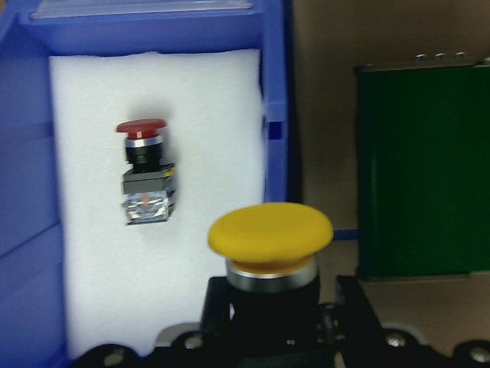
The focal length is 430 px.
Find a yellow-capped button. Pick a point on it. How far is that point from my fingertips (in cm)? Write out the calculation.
Where the fingertips would meet: at (288, 301), depth ≈ 16.0 cm
Yellow-capped button: at (266, 233), depth ≈ 14.3 cm
Ahead = object depth - fingertip depth = 14.3 - 16.0 = -1.7 cm
Right of the fingertips ≈ -0.9 cm
Down from the fingertips ≈ -2.9 cm
Straight-line distance = sqrt(ahead^2 + right^2 + down^2) = sqrt((-1.7)^2 + (-0.9)^2 + (-2.9)^2) = 3.5 cm
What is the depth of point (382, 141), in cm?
31.2
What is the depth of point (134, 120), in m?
0.34
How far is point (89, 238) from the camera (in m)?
0.36
